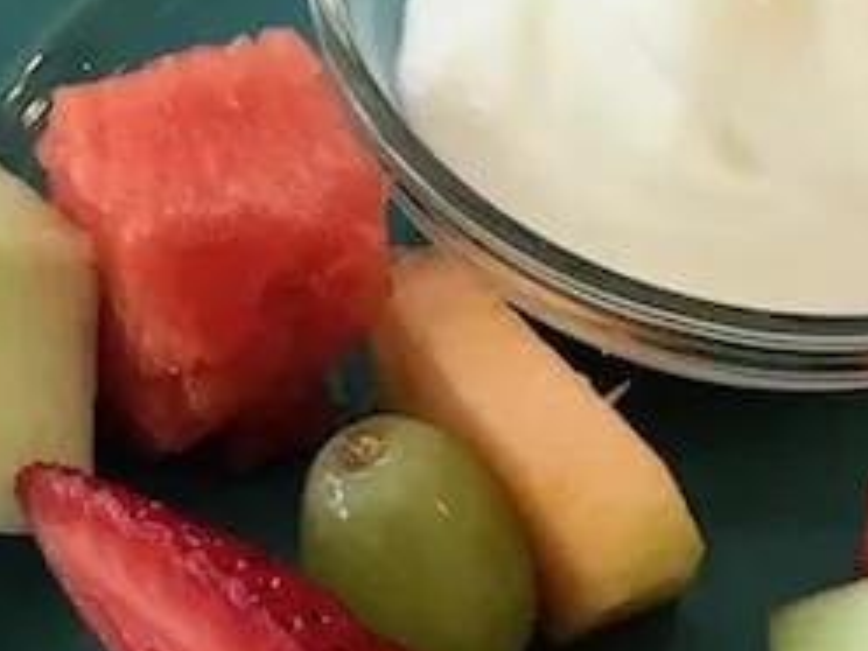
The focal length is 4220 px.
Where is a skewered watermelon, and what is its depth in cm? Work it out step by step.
Position in the image: (222, 239)
Edges: (201, 47), (246, 460)
Size in pixels = sqrt((246 - 201)^2 + (460 - 47)^2) = 415 px
Physical size ≈ 3.4 cm
Distance = focal length * physical size / size in pixels = 4220 * 3.4 / 415 = 34.6 cm
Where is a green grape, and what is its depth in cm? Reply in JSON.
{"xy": [421, 547], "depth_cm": 33.0}
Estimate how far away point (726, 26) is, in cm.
34.9
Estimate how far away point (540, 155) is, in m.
0.35
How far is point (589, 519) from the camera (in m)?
0.34
